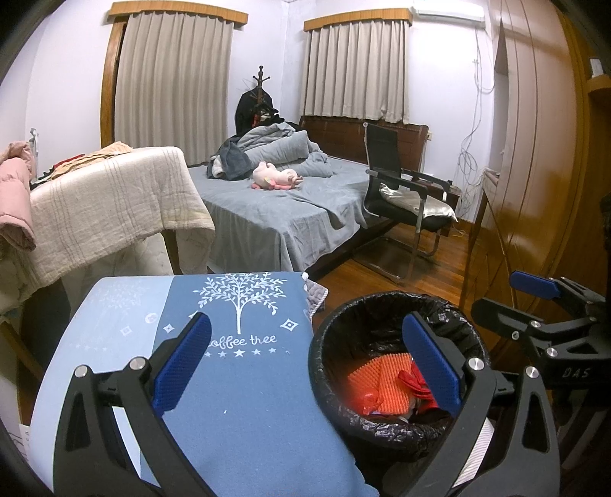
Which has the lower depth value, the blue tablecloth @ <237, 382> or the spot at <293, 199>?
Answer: the blue tablecloth @ <237, 382>
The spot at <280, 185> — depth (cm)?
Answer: 133 cm
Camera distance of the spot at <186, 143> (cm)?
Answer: 230 cm
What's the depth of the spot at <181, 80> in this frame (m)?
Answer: 1.86 m
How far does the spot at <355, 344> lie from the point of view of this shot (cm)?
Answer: 45 cm
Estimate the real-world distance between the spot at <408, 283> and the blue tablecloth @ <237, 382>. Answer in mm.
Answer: 1329 mm
